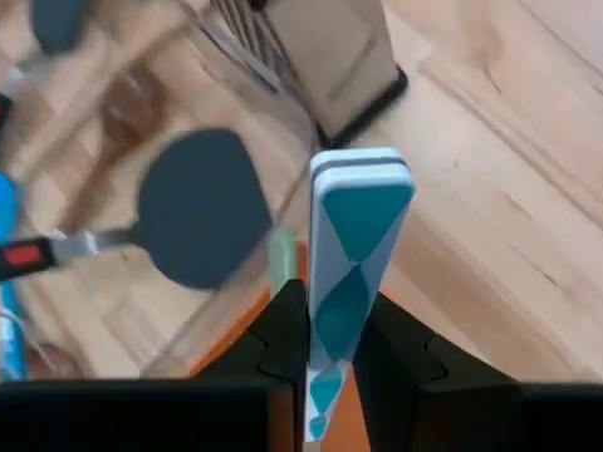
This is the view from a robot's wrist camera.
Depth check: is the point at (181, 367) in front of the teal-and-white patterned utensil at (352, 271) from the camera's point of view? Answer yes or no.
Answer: No.
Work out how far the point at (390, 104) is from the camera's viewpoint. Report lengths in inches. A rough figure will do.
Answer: 12 in.
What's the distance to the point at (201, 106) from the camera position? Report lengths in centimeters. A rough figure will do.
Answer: 34 cm.
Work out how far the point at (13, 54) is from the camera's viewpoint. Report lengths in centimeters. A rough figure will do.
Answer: 40 cm.
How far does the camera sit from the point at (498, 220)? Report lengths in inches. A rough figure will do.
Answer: 11 in.
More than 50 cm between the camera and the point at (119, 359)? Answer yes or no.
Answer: No.
